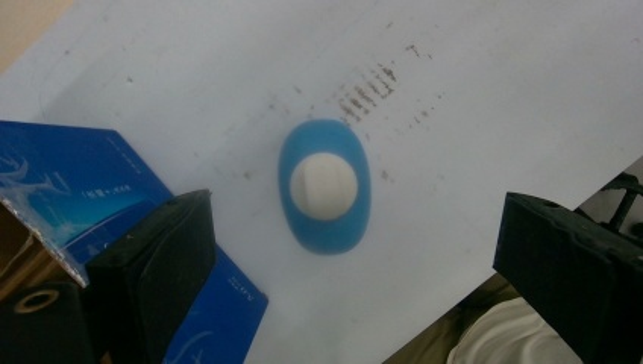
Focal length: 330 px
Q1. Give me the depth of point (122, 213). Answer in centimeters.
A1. Maybe 25.9 centimeters.

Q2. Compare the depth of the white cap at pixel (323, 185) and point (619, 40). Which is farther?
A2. The more distant is point (619, 40).

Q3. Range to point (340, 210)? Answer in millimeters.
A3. It's 160 millimeters away.

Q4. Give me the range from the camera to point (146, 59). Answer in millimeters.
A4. I'd say 337 millimeters.

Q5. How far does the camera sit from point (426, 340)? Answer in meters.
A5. Approximately 0.491 meters.

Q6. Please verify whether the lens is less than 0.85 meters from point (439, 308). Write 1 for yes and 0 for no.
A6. 1

